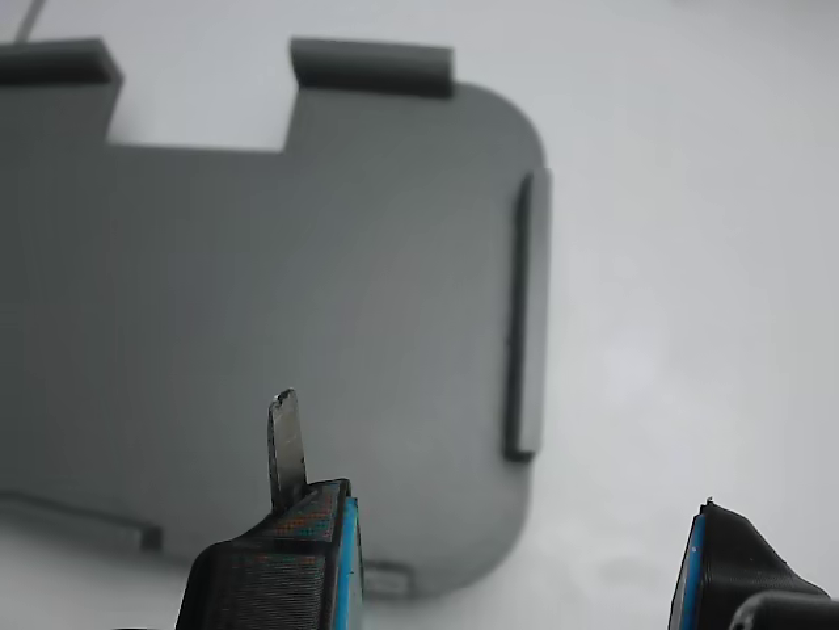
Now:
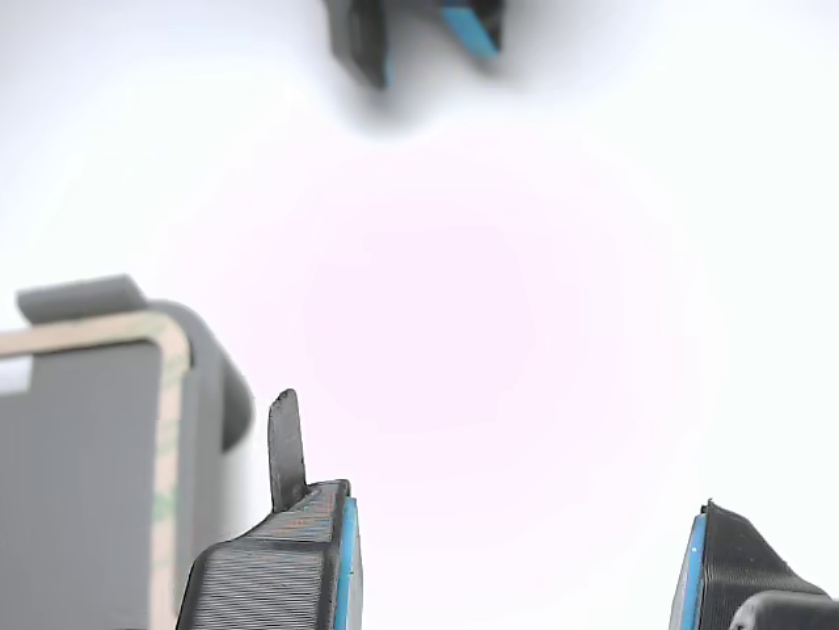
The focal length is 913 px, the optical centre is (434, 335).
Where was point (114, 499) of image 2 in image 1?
[402, 307]
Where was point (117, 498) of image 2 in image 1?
[406, 306]
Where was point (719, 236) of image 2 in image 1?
out of view
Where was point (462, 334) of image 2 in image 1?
[754, 198]
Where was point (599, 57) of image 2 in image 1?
out of view
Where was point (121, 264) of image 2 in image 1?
[373, 32]
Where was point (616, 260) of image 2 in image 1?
out of view
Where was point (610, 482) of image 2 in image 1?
out of view
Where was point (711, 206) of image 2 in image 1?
out of view
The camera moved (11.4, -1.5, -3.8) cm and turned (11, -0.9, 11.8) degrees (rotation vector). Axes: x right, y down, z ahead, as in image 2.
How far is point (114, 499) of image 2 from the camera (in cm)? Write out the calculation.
Same point in image 1: (402, 307)
Lens distortion: too large to triangulate
Depth ~ 30.2 cm
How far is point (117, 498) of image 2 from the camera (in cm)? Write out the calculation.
Same point in image 1: (406, 306)
Lens distortion: too large to triangulate
Depth ~ 30.2 cm
